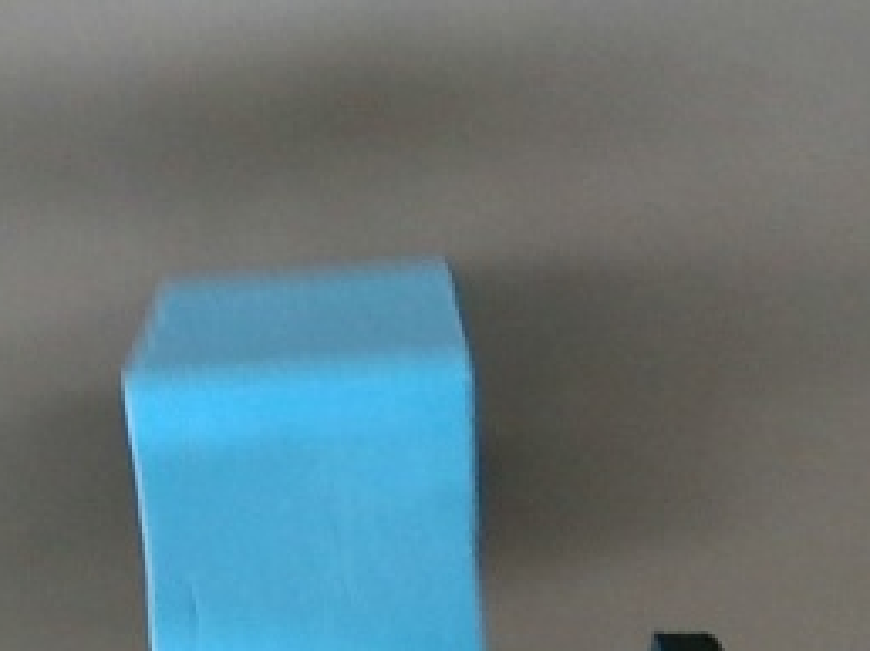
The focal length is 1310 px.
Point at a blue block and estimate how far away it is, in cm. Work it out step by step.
Pixel: (298, 403)
Edge pixels: (139, 504), (472, 479)
Apparent span = √((472 - 139)² + (504 - 479)²) = 334 px
Actual span ≈ 5.2 cm
Distance from the camera = focal length · actual span / apparent span = 1310 · 5.2 / 334 = 20.4 cm
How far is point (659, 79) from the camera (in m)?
0.261
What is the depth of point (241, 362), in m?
0.209
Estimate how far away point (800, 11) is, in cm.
25.8
